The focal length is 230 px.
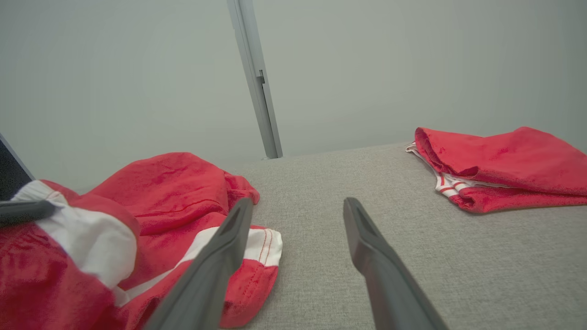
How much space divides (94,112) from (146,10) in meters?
0.376

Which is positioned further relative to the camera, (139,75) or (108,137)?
(108,137)

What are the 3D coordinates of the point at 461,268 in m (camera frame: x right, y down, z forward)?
(0.132, 0.067, 0.175)

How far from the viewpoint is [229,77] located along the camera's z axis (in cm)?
65.4

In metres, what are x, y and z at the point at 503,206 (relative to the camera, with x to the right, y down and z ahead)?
(0.204, 0.022, 0.214)

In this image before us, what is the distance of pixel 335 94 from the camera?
0.647 meters

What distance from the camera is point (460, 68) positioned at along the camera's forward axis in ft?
1.930

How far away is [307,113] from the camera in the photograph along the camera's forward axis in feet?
2.234

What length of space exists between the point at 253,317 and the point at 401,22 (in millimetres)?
694

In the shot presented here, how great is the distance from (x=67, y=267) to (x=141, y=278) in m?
0.058

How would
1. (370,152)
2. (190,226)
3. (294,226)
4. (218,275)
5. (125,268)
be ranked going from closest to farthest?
(218,275)
(125,268)
(190,226)
(294,226)
(370,152)

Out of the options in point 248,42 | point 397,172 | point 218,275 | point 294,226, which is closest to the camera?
point 218,275

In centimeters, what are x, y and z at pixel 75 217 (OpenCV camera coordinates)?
(-13.2, 2.1, 13.2)

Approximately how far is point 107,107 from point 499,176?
3.192 ft

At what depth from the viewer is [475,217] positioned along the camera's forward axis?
0.713 ft

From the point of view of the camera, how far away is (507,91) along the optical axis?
1.989ft

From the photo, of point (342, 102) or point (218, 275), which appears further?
point (342, 102)

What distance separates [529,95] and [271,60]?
2.391ft

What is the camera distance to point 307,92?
0.649 meters

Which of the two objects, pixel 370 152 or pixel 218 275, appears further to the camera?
pixel 370 152

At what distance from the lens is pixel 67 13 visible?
0.575m

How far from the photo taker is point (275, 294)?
0.588ft

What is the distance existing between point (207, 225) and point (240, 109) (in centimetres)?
58.0
